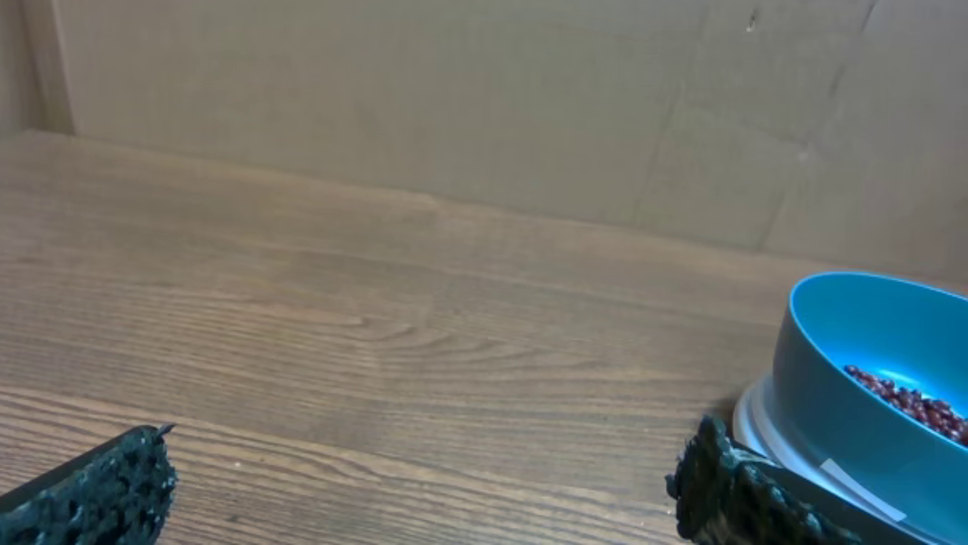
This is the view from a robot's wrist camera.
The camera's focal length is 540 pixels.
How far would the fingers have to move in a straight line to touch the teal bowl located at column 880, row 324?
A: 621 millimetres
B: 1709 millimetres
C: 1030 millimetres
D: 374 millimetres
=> D
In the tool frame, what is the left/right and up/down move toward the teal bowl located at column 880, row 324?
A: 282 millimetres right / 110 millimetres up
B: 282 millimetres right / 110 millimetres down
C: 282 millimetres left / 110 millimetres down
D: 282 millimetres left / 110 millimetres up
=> B
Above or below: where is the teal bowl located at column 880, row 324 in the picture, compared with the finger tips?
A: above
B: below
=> A
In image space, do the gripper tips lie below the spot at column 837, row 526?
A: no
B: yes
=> A
